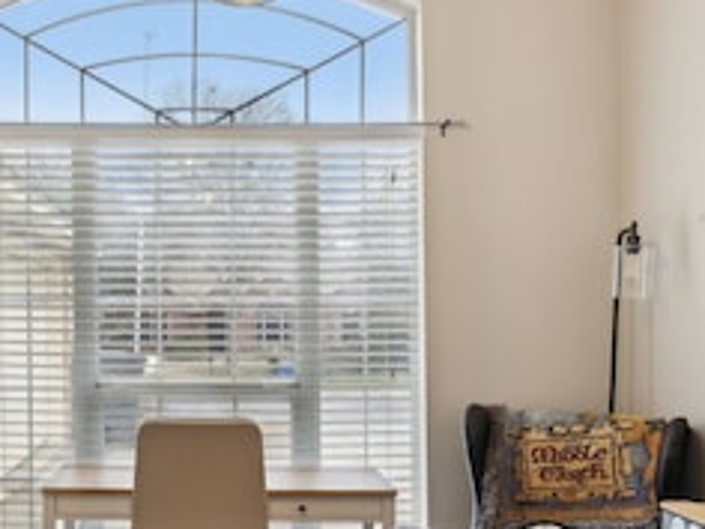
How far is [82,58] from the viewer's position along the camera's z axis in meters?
3.57

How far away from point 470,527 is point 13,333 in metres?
1.95

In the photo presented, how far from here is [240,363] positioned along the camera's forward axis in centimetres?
353

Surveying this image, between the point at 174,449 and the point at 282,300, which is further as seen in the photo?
the point at 282,300

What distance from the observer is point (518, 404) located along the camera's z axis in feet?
12.0

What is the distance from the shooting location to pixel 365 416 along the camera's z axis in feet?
11.9

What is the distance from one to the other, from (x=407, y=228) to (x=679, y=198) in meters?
0.94

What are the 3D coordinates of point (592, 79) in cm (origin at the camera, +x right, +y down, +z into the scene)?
(90, -71, 382)

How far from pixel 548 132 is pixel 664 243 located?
2.05 ft

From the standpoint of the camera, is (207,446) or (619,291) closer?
(207,446)

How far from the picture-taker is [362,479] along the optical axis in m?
3.22

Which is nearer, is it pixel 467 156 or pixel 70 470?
pixel 70 470

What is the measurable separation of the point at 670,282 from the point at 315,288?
1.26 meters

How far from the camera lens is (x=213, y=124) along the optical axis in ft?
11.9

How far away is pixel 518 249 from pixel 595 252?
30 cm

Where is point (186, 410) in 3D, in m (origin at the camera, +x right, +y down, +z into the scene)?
(-0.67, 0.59, 3.48)

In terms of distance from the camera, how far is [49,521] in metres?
2.83

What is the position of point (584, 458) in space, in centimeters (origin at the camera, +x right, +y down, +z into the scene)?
(77, 68, 328)

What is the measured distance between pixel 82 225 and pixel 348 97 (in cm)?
121

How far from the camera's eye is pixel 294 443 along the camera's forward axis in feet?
11.7

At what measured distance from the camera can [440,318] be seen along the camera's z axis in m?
3.64
